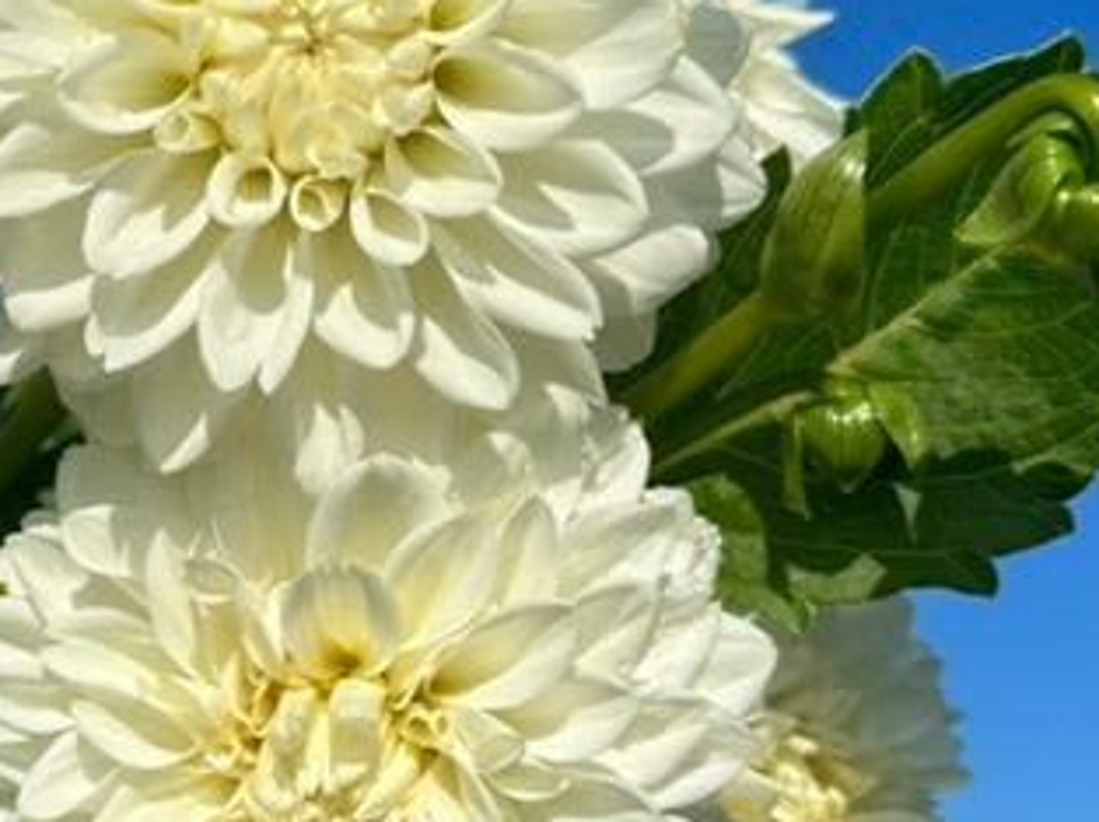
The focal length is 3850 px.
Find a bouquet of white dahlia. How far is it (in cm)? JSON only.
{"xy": [232, 379], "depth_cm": 47.7}
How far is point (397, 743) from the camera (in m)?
0.493
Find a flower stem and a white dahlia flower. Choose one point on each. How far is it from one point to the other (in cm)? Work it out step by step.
Flower stem: at (876, 218), depth ≈ 53.2 cm
White dahlia flower: at (323, 36), depth ≈ 48.2 cm
Gap in the image plane ≈ 8.1 cm
Depth gap = 53.2 − 48.2 = 5.0 cm
Distance = √(gap in the image plane² + depth gap²) = √(8.1² + 5.0²) = 9.5 cm
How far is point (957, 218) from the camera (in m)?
0.529
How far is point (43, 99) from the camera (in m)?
0.483
